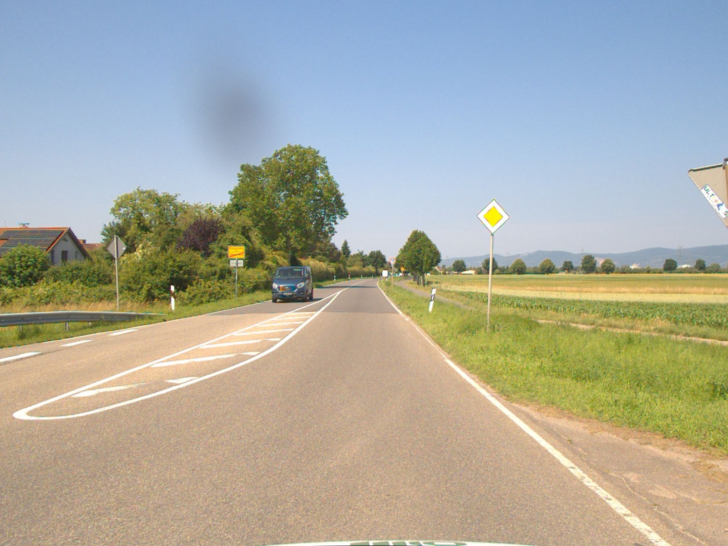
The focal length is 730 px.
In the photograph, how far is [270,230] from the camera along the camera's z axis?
253 ft

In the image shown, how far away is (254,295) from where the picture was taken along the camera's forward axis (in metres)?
45.3

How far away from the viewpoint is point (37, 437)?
6971mm

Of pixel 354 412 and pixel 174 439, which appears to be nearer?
pixel 174 439

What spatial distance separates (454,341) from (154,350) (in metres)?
6.19

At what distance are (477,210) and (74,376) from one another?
384 inches

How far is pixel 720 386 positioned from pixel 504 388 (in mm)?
4003

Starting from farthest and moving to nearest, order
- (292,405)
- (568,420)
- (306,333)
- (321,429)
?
(306,333)
(292,405)
(568,420)
(321,429)

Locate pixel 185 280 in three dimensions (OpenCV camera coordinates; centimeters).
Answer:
(-1145, 49, 4731)

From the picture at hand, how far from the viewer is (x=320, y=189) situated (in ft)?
251

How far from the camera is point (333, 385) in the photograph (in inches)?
396

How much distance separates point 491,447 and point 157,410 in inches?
152

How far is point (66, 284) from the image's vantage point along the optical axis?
2176 inches

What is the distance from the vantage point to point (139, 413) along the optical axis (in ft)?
26.2

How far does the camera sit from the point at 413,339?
17304mm

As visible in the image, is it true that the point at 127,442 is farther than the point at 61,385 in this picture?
No

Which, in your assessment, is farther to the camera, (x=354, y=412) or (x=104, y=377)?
(x=104, y=377)

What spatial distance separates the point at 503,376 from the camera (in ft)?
35.5

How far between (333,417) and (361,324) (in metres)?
14.7

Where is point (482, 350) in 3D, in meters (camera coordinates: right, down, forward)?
(2.21, 1.37, 13.71)

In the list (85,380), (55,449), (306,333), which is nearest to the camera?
(55,449)

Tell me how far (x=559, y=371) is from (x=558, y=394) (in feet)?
7.85

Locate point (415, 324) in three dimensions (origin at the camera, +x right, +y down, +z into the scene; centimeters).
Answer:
(158, 152, 2261)
